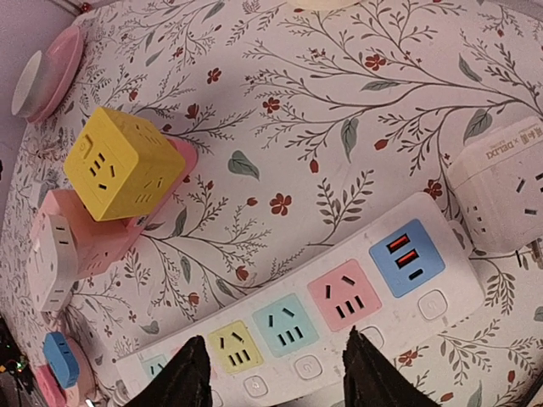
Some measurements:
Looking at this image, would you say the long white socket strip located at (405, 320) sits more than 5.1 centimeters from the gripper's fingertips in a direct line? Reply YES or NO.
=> YES
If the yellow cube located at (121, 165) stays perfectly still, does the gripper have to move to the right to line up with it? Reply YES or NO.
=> NO
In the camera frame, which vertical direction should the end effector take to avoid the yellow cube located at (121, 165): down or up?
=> down
